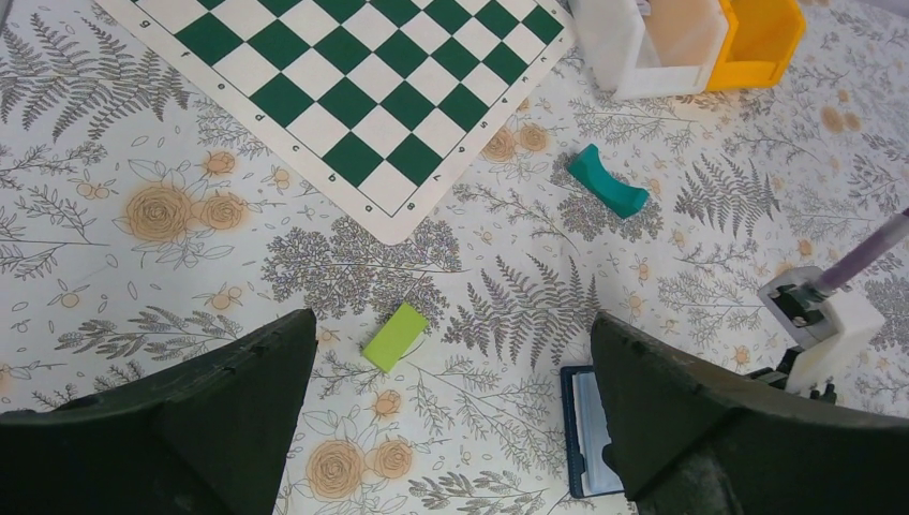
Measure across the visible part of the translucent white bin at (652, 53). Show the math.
Real size ≈ 13.7 cm
Edge pixels: (582, 49), (719, 49)
Size in pixels = 719 - 582 = 137 px
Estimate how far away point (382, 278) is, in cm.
36.4
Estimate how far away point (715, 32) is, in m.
0.465
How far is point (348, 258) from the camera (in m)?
0.359
